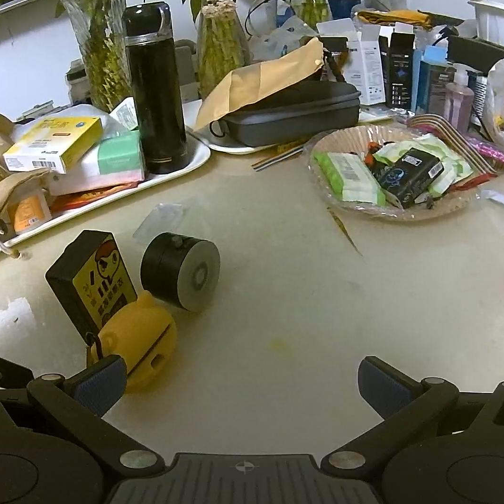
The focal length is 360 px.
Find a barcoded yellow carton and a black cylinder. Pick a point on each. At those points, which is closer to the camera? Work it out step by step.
Barcoded yellow carton: pixel (54, 143), depth ≈ 38.6 cm
Black cylinder: pixel (180, 271), depth ≈ 25.9 cm
Compare the depths: 25.9 < 38.6
Closer to the camera: black cylinder
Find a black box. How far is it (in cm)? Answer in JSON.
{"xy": [92, 280], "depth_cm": 23.0}
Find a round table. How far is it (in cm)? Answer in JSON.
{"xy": [343, 304], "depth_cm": 29.3}
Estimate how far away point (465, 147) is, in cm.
42.8
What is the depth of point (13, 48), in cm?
71.3
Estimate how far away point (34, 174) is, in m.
0.359
